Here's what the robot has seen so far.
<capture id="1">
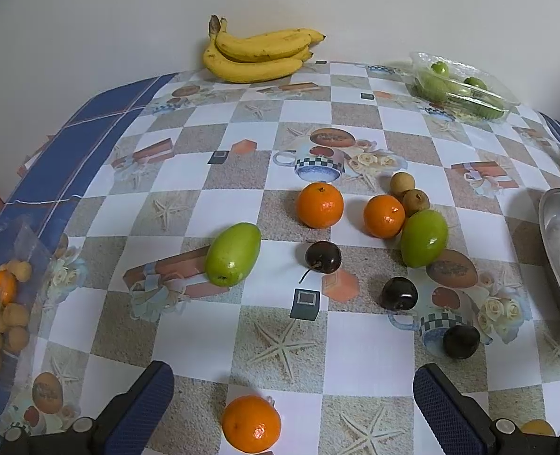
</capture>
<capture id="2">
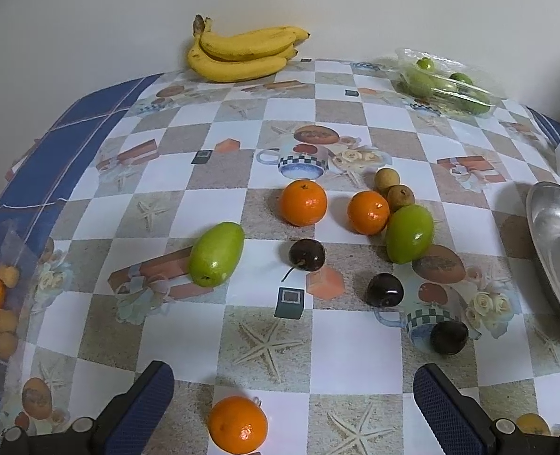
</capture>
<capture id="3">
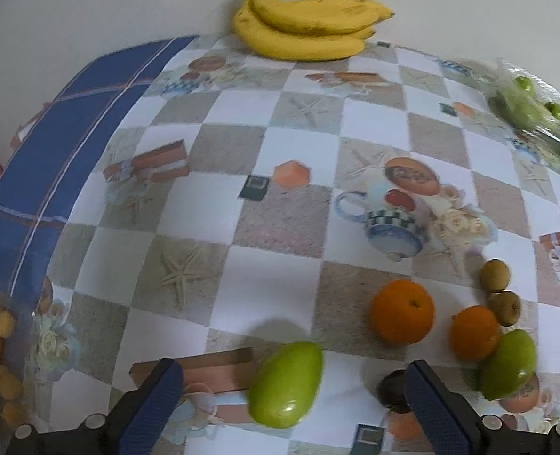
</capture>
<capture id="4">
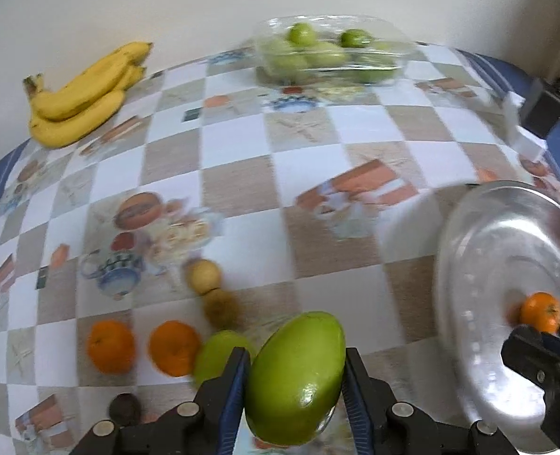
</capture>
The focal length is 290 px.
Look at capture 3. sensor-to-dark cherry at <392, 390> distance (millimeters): 139
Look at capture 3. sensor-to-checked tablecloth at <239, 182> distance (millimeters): 236
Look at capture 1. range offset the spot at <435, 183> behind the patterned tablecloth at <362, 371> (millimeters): 108
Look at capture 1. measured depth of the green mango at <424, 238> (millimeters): 207
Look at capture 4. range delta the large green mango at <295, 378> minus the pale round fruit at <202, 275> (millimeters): -104
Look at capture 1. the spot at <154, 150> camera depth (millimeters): 359
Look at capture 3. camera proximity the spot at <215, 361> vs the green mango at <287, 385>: green mango at <287, 385>
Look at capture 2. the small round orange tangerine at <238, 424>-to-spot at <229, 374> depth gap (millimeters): 47
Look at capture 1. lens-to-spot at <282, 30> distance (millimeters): 458
